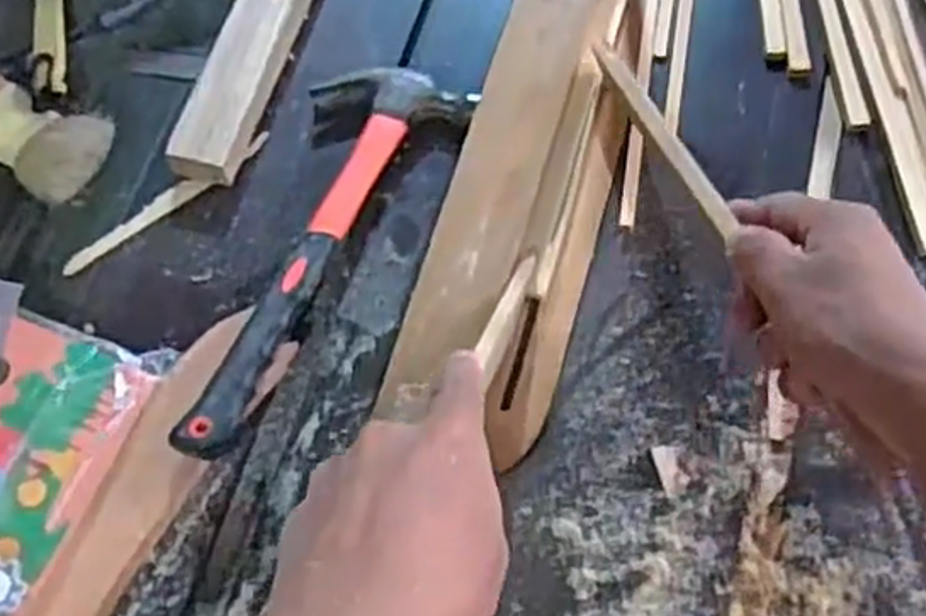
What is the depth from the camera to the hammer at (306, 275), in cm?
61.4
